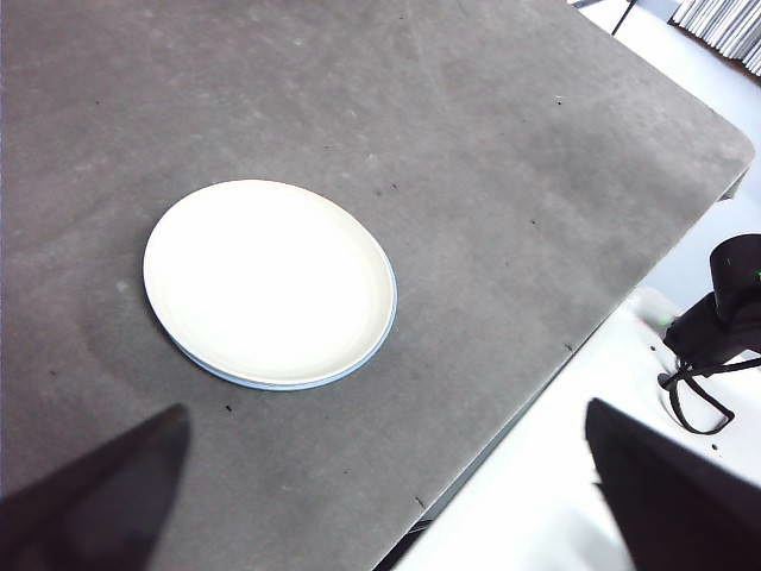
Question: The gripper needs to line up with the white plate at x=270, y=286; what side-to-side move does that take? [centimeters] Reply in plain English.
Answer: Relative to the jaws, the side-to-side position of the white plate is 10.5 cm to the left.

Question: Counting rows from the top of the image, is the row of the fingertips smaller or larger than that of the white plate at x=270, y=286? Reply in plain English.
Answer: The row number is larger for the fingertips.

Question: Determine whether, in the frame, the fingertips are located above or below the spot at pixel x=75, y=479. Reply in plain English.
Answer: The fingertips appear above the spot at pixel x=75, y=479 in the frame.

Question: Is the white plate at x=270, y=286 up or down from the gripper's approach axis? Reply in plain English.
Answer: In the end effector's frame, pointing straight at the white plate at x=270, y=286 requires the gripper to move down.

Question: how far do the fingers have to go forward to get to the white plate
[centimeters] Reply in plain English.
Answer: Counting only the direction the gripper points, the white plate is ahead of the jaw tips by 33.4 cm.

